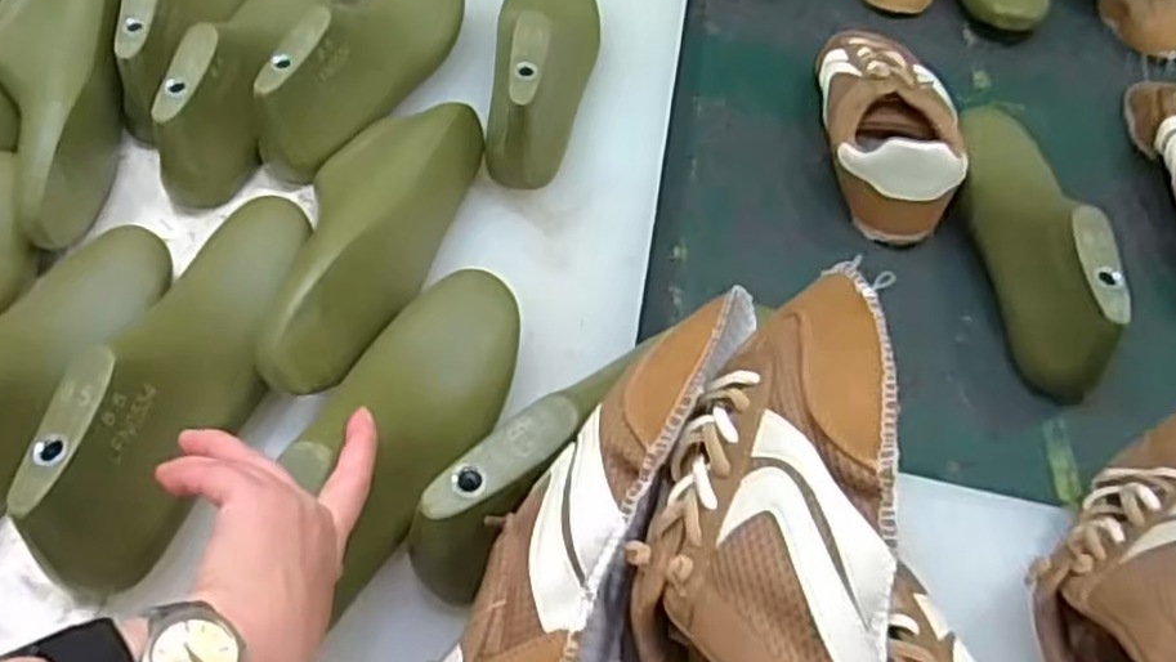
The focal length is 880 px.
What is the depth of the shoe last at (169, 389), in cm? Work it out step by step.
Edge pixels: (289, 199), (52, 579)
True size ~ 24.9 cm
Size in the image = sqrt((289 - 52)**2 + (579 - 199)**2) = 448 px
Distance from the camera = focal length * true size / size in the image = 880 * 24.9 / 448 = 48.9 cm
